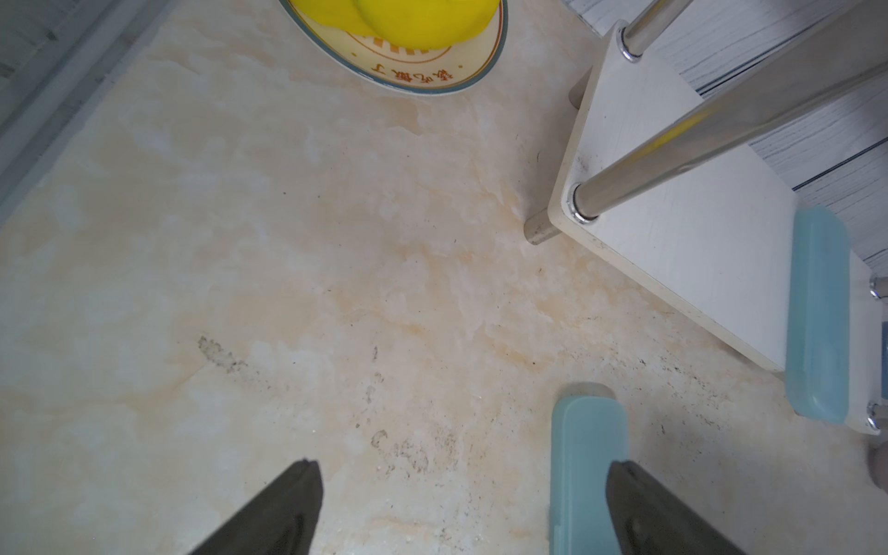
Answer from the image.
- How far must I translate sideways so my jaws align with the plate at [417, 72]? In cm, please. Round it.
- left: 3 cm
- How far ahead of the fingertips, in the direction they point, is the plate at [417, 72]? In cm, please. Round it.
- 24 cm
- Along the gripper frame's vertical axis, how far is the plate at [417, 72] from where the gripper points? In cm, please. Round it.
- up: 13 cm
